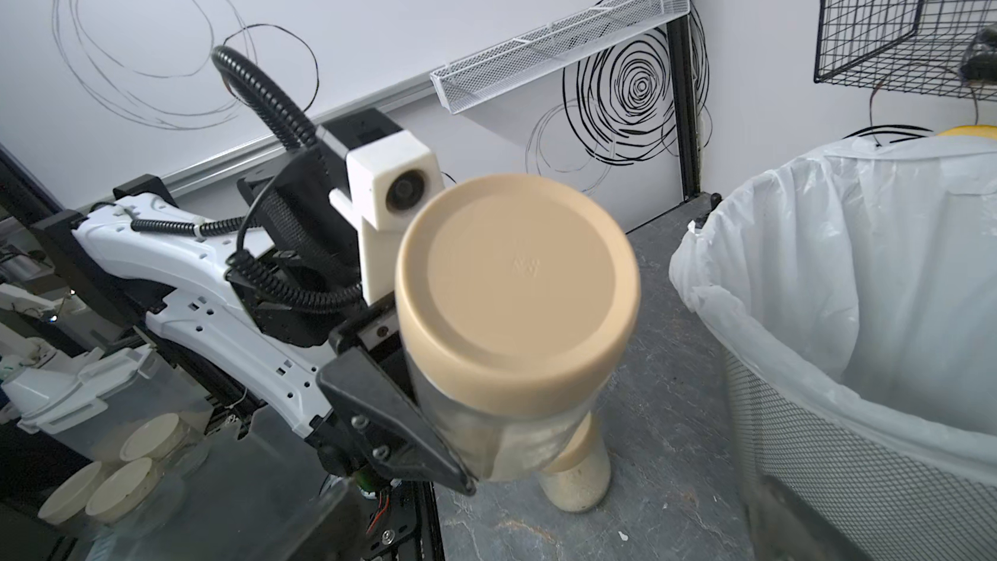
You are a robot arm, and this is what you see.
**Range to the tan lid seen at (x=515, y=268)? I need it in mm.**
126 millimetres

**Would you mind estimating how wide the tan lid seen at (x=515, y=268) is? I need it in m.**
0.074 metres

